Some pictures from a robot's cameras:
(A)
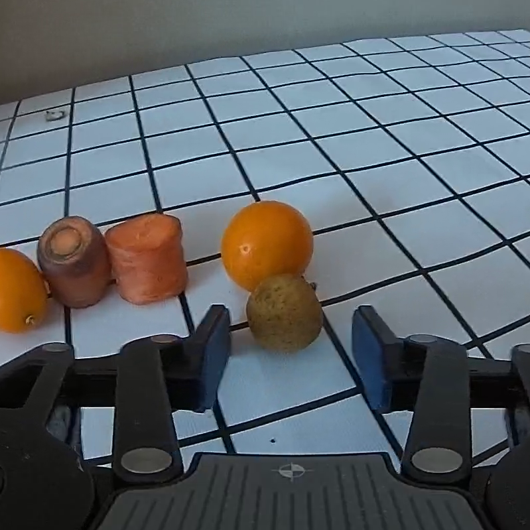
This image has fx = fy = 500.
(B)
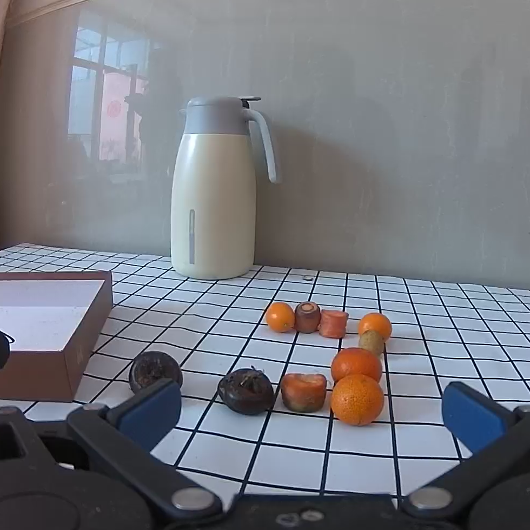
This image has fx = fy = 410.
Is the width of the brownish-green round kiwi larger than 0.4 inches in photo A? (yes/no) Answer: yes
